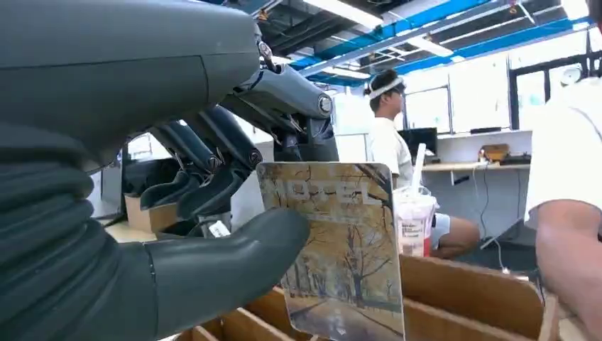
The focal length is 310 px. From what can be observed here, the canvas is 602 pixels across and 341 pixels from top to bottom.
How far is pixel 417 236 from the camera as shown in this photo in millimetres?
410

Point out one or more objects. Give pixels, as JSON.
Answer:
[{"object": "card", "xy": [334, 249]}]

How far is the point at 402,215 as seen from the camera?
419mm

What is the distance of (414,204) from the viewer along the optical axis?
42.2 centimetres
